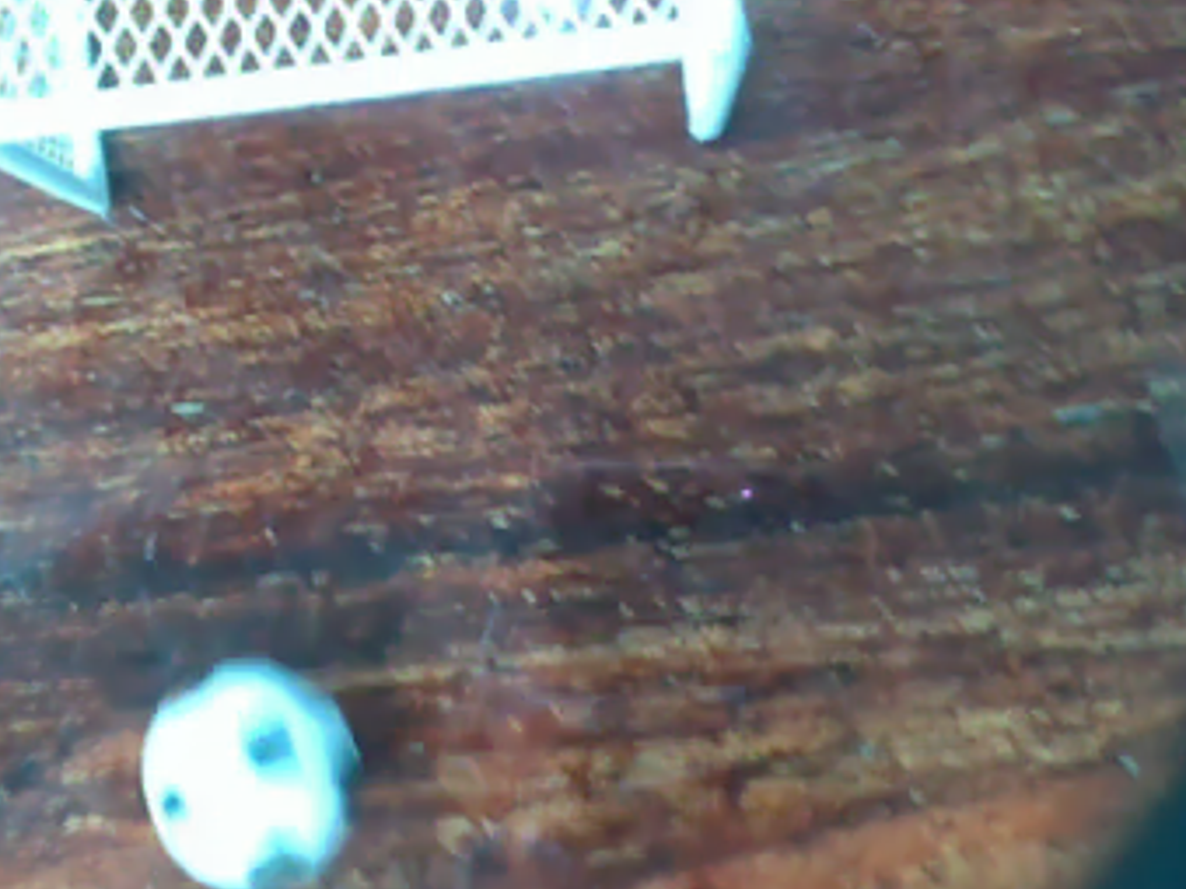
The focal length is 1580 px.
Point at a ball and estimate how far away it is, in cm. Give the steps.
Position in the image: (250, 740)
Edges: (145, 780), (351, 780)
Span in the image = 351 − 145 = 206 px
Real span ≈ 3.6 cm
Depth = focal length × real span / span in the image = 1580 × 3.6 / 206 = 27.6 cm
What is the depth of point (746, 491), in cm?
28.3
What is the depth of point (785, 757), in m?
0.28
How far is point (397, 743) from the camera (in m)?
0.29
